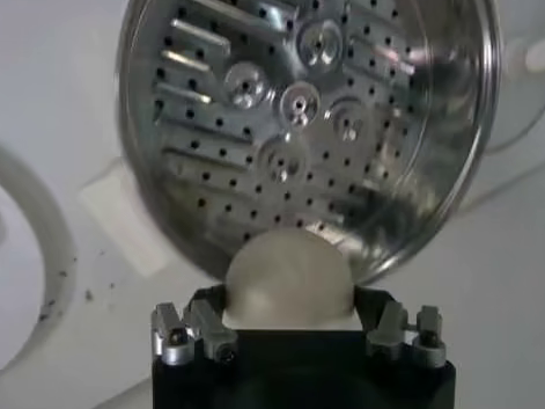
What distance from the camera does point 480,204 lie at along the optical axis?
64.5 centimetres

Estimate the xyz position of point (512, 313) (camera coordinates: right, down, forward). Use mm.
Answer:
(278, 126, 436)

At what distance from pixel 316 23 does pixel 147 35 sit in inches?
5.46

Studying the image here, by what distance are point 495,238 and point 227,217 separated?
1.413 ft

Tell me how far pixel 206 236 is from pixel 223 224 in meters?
0.020

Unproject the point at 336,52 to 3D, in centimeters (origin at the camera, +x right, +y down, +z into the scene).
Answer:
(5.6, -13.2, 33.0)

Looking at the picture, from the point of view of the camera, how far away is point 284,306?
22.2cm

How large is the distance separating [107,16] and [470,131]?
1.220 ft

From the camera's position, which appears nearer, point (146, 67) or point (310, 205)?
point (146, 67)

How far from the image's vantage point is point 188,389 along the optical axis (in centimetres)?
12.9

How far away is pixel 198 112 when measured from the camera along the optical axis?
306 millimetres

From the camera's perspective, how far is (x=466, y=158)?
0.327 metres

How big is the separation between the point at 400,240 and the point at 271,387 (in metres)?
0.230

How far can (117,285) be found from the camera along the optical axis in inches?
18.66

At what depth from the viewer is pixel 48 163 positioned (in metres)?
0.407

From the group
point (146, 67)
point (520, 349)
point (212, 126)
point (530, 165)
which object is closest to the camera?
point (146, 67)

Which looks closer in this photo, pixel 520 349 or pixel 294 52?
pixel 294 52

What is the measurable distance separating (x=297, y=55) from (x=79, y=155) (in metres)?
0.263

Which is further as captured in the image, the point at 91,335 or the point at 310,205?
the point at 91,335

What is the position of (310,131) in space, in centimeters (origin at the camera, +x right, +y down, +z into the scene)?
(3.5, -6.6, 34.5)

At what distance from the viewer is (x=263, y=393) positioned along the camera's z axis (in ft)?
0.419

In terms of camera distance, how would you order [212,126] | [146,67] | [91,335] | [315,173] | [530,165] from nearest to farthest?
[146,67] → [212,126] → [315,173] → [91,335] → [530,165]

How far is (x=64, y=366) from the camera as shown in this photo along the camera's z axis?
18.95 inches
